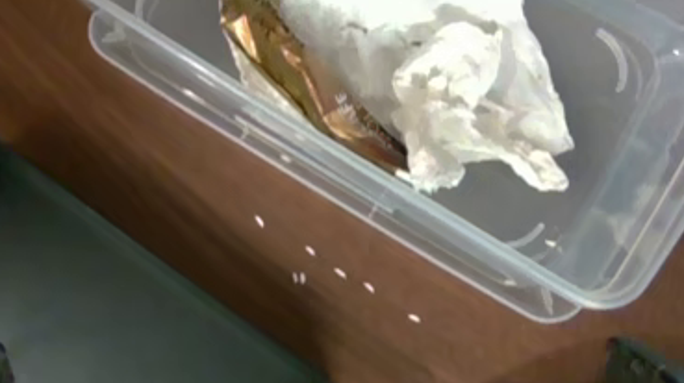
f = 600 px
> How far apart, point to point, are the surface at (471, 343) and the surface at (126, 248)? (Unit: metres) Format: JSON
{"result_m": 0.196}
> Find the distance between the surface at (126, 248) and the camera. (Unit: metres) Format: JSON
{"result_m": 0.335}
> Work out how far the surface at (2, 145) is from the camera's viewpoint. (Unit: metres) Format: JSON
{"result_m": 0.332}
